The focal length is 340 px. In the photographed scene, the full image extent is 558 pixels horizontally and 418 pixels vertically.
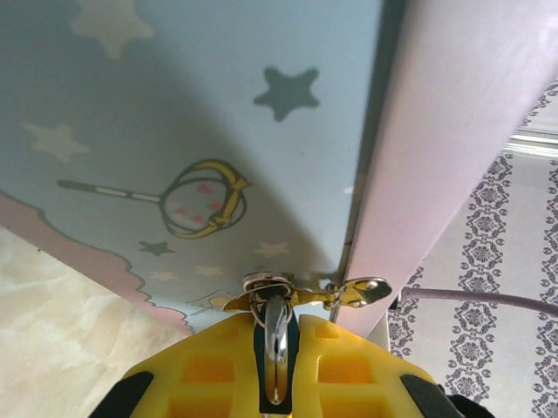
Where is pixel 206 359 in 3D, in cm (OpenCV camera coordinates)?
(-1.4, 3.1, 7.1)

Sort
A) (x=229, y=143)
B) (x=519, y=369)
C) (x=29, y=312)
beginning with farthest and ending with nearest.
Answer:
(x=519, y=369) > (x=29, y=312) > (x=229, y=143)

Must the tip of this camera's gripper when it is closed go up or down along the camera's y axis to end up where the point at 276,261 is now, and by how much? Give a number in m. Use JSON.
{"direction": "up", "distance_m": 0.024}

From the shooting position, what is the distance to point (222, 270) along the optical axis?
74 mm

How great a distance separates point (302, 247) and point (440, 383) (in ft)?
2.230

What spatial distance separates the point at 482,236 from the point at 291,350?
0.704m

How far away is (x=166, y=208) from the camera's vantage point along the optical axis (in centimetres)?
5.4

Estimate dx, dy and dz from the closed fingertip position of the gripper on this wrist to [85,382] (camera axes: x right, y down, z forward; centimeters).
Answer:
(-8.0, 3.8, 4.9)

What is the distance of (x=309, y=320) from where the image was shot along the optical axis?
0.087m

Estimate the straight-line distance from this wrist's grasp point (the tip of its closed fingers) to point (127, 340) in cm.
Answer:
10.7

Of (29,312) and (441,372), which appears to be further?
(441,372)

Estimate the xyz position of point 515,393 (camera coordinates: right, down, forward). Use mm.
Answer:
(411, 308, 576)

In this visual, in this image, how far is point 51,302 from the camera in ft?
0.385

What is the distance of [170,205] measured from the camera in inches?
2.09

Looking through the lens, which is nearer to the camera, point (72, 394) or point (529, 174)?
point (72, 394)

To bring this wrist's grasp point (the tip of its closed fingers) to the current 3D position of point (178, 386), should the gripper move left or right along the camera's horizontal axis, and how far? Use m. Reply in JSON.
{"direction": "left", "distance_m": 0.017}

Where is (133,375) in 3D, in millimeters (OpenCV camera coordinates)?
(-26, 30, 62)

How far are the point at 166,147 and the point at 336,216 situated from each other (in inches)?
1.07

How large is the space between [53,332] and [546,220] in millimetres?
788

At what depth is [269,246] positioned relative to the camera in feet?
0.208

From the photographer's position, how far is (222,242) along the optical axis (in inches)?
2.48

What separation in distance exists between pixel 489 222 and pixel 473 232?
36 mm

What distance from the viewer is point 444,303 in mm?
634

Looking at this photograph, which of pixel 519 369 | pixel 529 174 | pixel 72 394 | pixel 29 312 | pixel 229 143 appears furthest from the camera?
pixel 529 174

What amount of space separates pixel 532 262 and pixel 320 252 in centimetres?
73.5

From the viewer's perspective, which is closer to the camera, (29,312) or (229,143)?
(229,143)

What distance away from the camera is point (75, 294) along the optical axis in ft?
0.418
